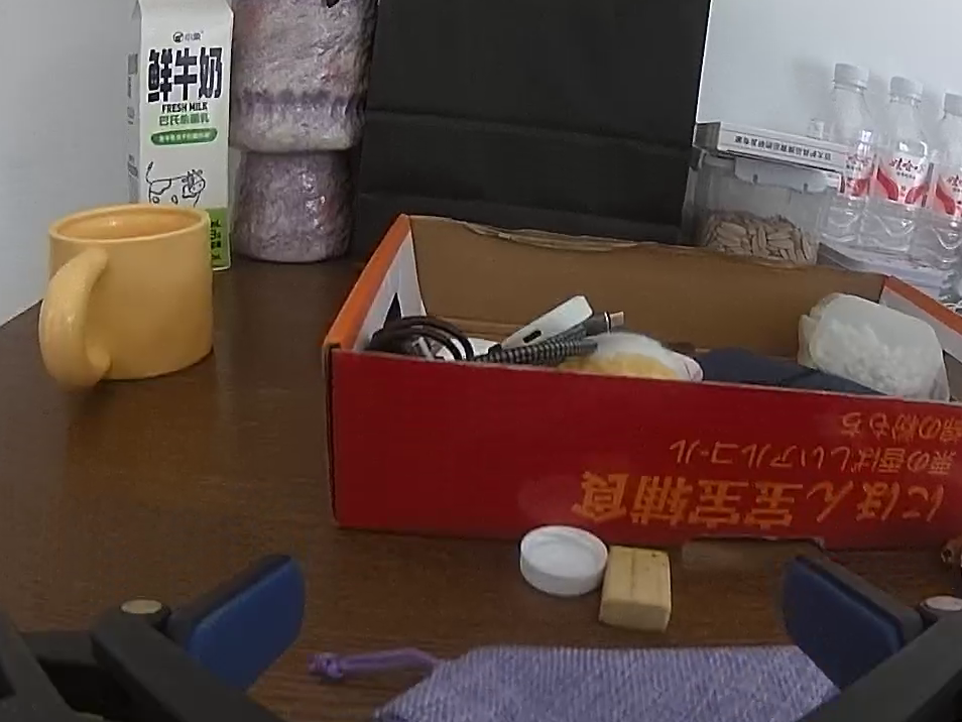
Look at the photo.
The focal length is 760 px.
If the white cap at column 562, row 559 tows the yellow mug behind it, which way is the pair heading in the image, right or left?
right

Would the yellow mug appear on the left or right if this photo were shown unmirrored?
left

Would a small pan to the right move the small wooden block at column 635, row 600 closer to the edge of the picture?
no

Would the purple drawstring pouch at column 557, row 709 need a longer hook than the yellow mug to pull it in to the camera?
no

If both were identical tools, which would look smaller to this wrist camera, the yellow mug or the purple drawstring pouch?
the yellow mug

